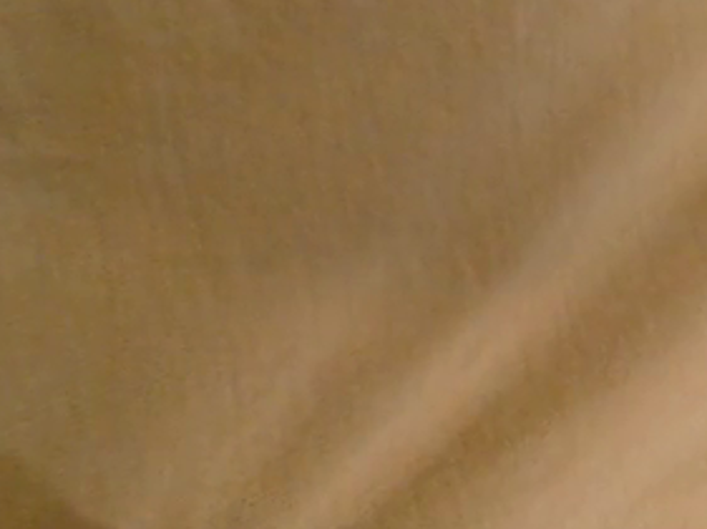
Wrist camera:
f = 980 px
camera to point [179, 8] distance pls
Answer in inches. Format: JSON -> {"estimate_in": 3.4}
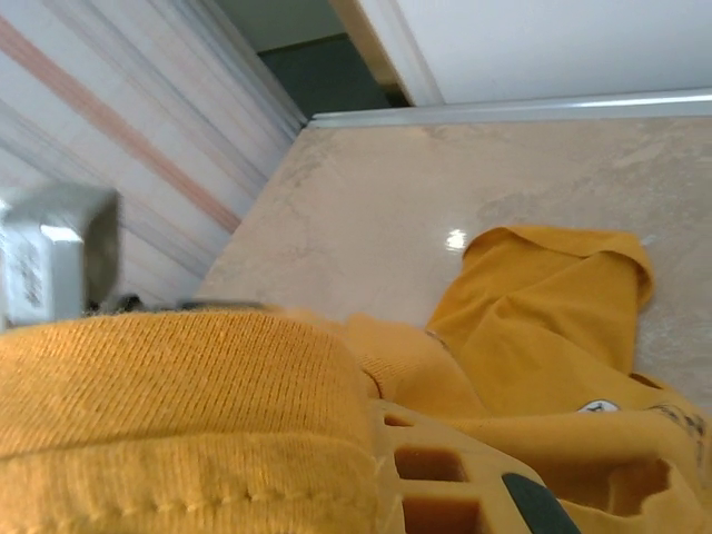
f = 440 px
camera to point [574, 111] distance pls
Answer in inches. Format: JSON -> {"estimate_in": 21.2}
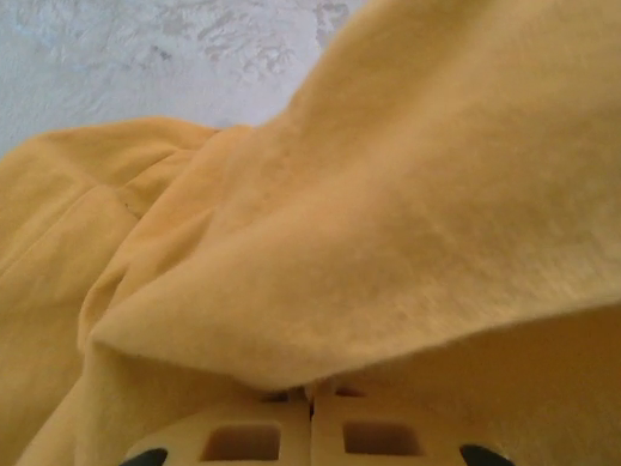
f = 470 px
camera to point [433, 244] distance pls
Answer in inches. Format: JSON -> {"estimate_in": 2.6}
